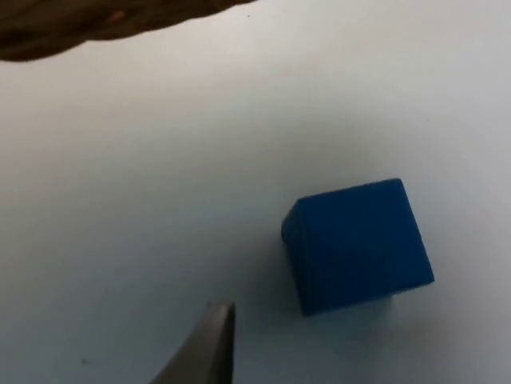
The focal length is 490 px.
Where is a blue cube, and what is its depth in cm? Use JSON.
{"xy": [355, 248], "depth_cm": 20.3}
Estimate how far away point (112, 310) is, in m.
0.239
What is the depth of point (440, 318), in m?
0.259
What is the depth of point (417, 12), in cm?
31.9
